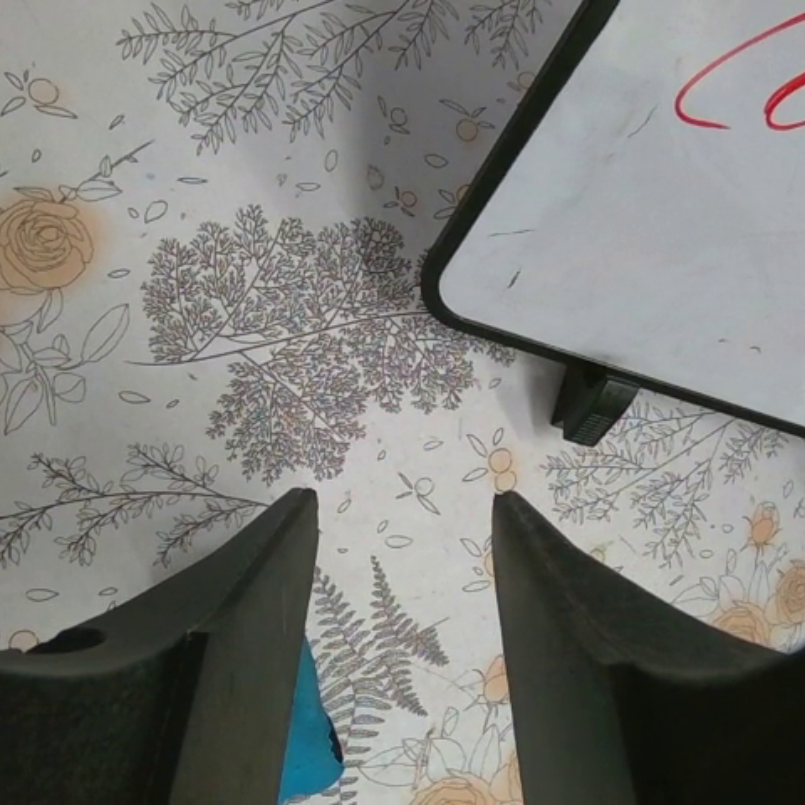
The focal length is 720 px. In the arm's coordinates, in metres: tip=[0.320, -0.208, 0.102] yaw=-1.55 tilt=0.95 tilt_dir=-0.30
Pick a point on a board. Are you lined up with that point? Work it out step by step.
Board: pixel (790, 217)
Where the gripper would land, going straight down: (292, 473)
Error right in the picture ≈ 0.120 m
Error up in the picture ≈ 0.075 m
Picture right, in the arm's axes = (cos(yaw), sin(yaw)) = (cos(-1.55), sin(-1.55)) = (0.021, -1.000)
Picture up, in the arm's axes = (-sin(yaw), cos(yaw)) = (1.000, 0.021)
Move = error right × picture right + error up × picture up = 0.120 × (0.021, -1.000) + 0.075 × (1.000, 0.021) = (0.078, -0.118) m
Target = tip + move = (0.320, -0.208) + (0.078, -0.118) = (0.398, -0.326) m
Distance to move = √(0.078² + (-0.118)²) = 0.141 m
Lined up (within 0.02 m)? 0.141 ≥ 0.02, so no
